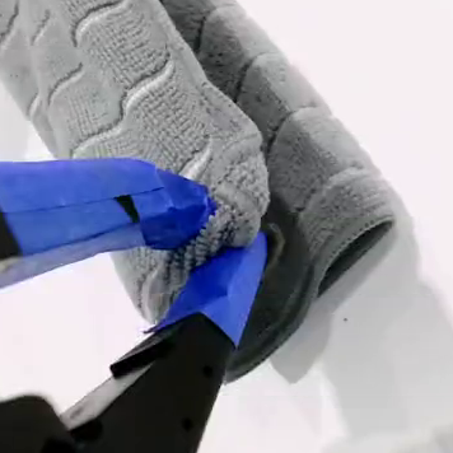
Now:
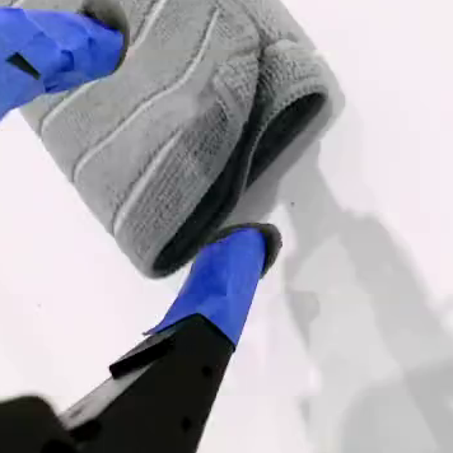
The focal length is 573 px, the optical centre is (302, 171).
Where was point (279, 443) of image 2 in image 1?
out of view
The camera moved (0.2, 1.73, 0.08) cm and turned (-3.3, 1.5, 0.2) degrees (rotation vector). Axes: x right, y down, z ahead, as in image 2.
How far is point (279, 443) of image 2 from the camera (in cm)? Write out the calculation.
Same point in image 1: out of view, so can't triangulate
Depth by eye ≈ 20.8 cm
